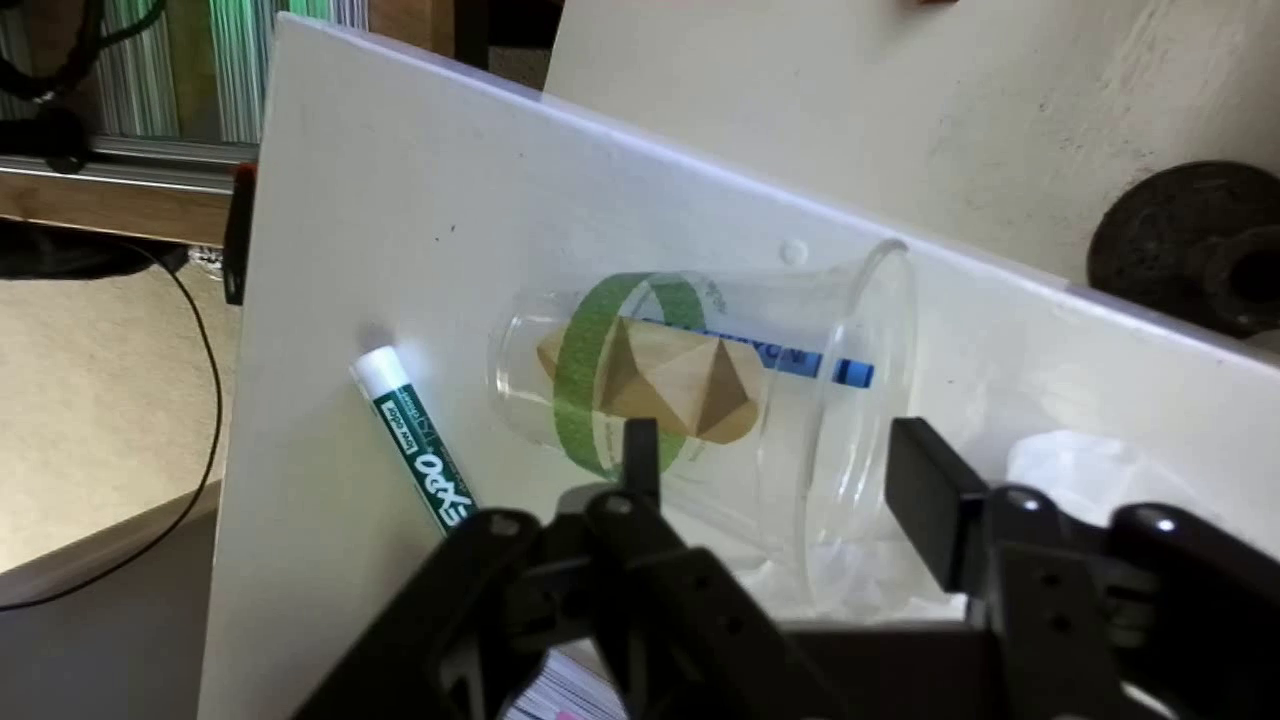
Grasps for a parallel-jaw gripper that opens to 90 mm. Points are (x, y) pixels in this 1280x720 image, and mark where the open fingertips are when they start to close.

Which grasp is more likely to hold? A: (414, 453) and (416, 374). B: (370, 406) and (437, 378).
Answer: B

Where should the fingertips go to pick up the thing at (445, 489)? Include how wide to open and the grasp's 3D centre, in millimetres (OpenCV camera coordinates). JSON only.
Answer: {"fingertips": [[379, 326], [470, 522]], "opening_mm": 87, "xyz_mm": [-88, 24, 294]}

